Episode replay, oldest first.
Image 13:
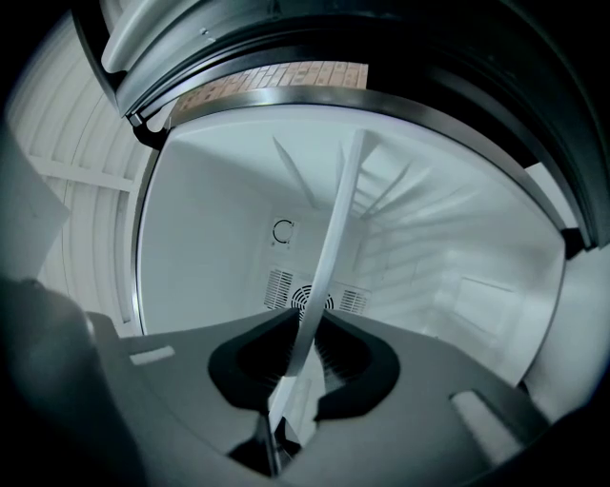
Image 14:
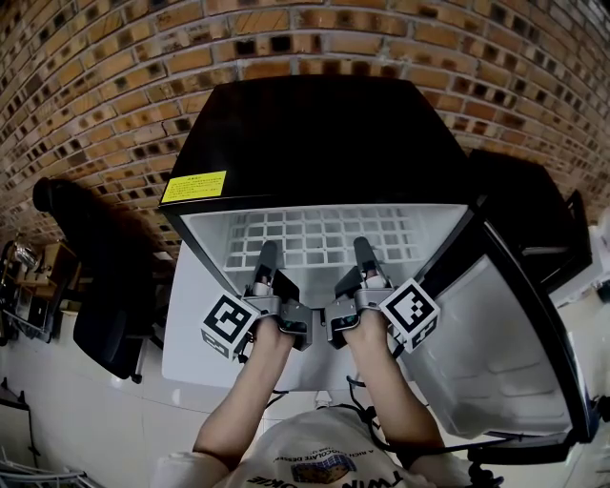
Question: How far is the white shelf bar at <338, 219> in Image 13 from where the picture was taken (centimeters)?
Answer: 8.0

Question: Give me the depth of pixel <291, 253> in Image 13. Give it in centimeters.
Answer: 26.6

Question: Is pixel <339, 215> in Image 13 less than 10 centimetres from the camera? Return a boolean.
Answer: True

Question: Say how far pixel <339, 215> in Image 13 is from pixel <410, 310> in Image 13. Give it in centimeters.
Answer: 28.2

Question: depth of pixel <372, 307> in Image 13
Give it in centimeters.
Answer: 24.2

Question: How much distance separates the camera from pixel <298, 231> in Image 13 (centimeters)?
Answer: 26.4

